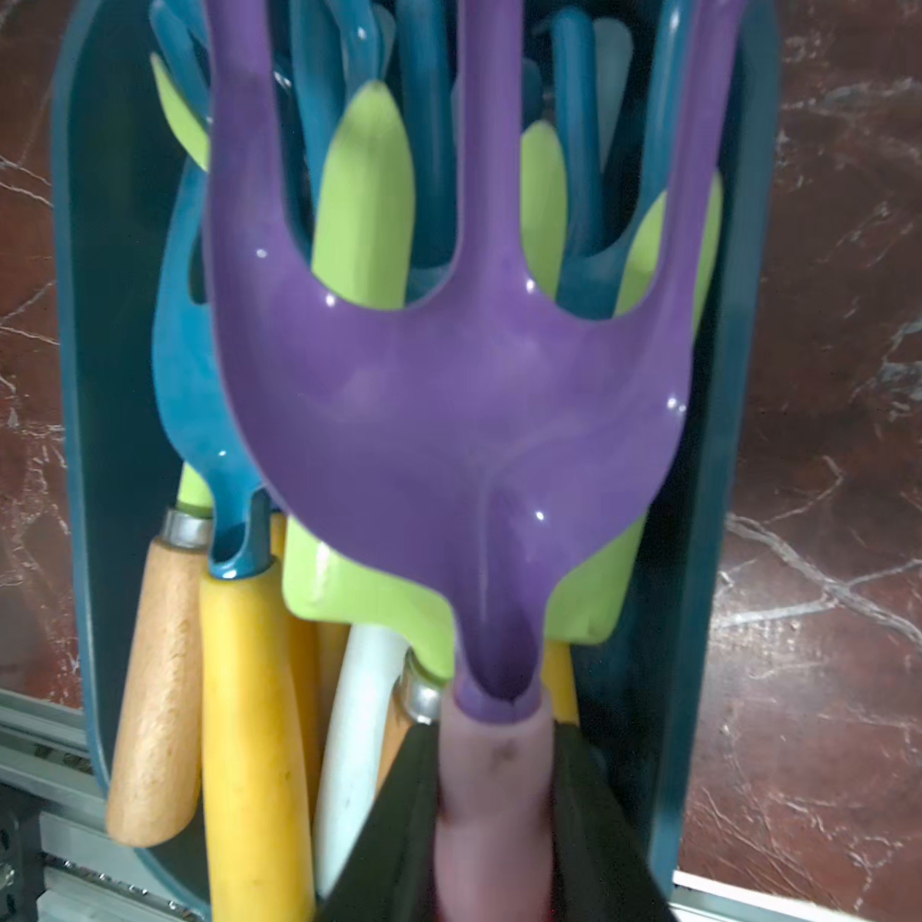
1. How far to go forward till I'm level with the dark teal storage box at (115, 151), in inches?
4 inches
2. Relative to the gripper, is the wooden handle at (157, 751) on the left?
yes
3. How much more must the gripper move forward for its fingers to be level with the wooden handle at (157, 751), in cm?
3 centimeters
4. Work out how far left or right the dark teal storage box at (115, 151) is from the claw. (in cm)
left 10 centimeters
